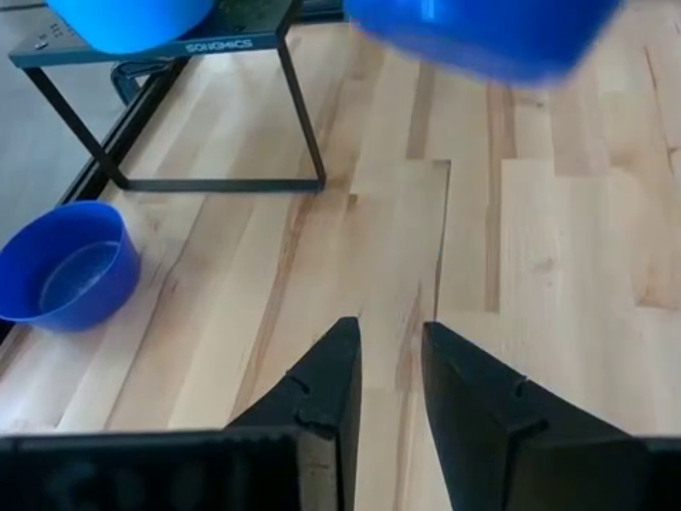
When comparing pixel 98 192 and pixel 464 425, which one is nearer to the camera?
pixel 464 425

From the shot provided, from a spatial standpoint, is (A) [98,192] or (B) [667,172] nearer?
(B) [667,172]

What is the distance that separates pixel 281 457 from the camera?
0.118ft

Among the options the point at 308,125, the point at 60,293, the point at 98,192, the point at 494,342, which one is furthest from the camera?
the point at 98,192

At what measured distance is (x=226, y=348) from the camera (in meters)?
0.348

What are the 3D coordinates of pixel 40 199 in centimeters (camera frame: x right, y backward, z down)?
(-124.6, -193.0, -23.3)

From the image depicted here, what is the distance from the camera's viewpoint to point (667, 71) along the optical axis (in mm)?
426

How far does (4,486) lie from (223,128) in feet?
1.678

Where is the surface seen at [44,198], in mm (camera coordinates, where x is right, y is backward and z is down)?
(-1230, -1933, -239)

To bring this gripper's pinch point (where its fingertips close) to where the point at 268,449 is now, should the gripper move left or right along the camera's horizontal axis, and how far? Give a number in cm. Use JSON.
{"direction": "left", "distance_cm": 1.9}

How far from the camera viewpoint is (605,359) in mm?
286

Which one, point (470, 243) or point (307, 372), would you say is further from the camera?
point (470, 243)

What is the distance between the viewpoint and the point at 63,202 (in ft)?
1.514

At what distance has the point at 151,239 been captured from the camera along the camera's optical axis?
1.420 ft

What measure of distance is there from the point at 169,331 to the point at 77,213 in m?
0.148

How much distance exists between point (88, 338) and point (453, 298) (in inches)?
11.60

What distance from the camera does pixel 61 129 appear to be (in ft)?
7.294

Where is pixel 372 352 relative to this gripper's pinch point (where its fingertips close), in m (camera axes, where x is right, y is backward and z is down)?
(0.009, -0.213, 0.048)

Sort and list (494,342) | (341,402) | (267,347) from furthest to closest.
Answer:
(267,347) > (494,342) > (341,402)

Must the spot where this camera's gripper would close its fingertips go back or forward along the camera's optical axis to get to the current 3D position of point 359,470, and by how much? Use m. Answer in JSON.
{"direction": "forward", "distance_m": 0.169}

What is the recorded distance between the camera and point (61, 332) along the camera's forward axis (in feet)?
1.269

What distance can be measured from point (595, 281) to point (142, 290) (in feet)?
1.177

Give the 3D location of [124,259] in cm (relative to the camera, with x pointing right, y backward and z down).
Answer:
(-17.6, -37.8, 0.3)

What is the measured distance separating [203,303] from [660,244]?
0.350 m

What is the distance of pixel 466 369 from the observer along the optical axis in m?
0.079

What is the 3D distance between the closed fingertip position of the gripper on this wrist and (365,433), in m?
0.204

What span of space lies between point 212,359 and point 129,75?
421mm
